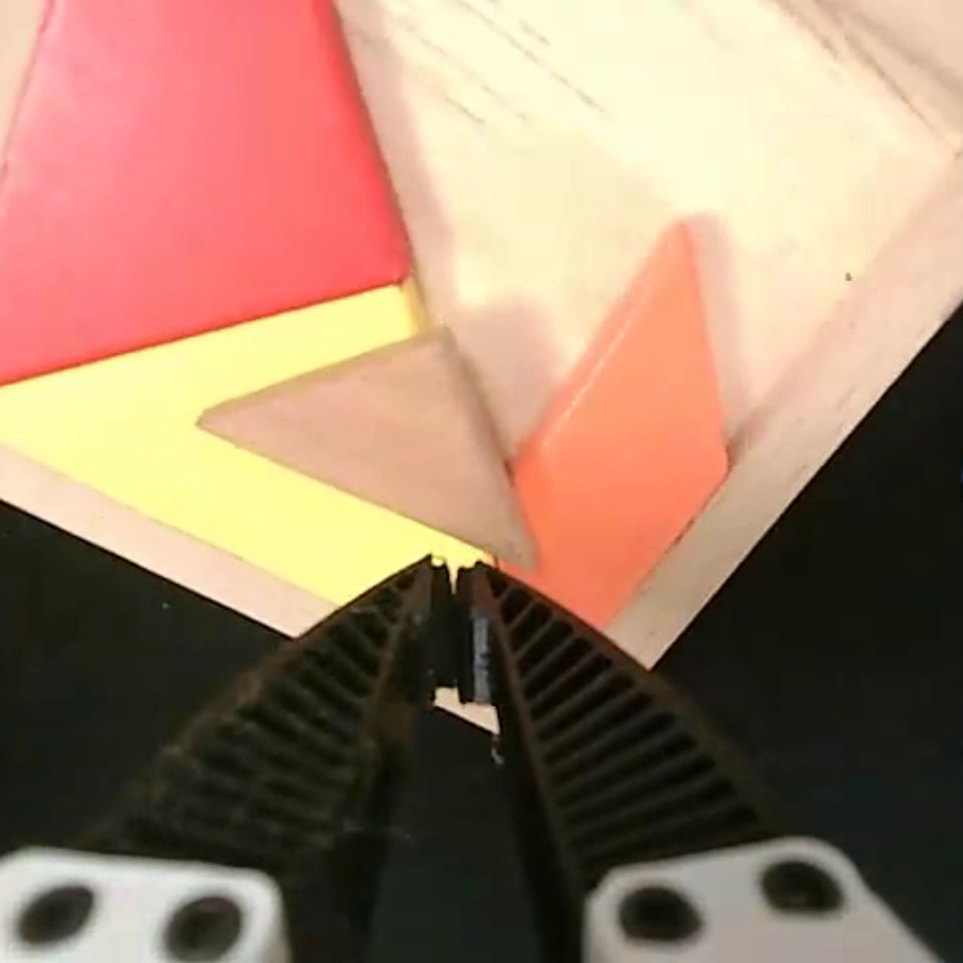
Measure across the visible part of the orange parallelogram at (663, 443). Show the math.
Physical size ≈ 2.6 cm
Opposite edges: (569, 378), (719, 482)
Size in pixels = √((719 - 569)² + (482 - 378)²) = 183 px
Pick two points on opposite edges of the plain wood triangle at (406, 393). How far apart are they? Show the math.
Physical size ≈ 2.6 cm
Opposite edges: (362, 498), (434, 330)
Size in pixels = √((434 - 362)² + (498 - 330)²) = 183 px
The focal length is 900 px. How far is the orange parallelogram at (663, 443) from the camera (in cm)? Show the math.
Depth = focal length × physical size / size in pixels = 900 × 2.6 / 183 = 12.8 cm
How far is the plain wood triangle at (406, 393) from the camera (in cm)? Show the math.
Depth = focal length × physical size / size in pixels = 900 × 2.6 / 183 = 12.8 cm
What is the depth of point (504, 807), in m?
0.16
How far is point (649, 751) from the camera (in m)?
0.09
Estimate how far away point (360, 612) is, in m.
0.11
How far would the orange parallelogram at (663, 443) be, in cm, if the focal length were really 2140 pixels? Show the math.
Depth = focal length × physical size / size in pixels = 2140 × 2.6 / 183 = 30.4 cm
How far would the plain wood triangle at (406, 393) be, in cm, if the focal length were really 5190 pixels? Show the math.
Depth = focal length × physical size / size in pixels = 5190 × 2.6 / 183 = 73.7 cm
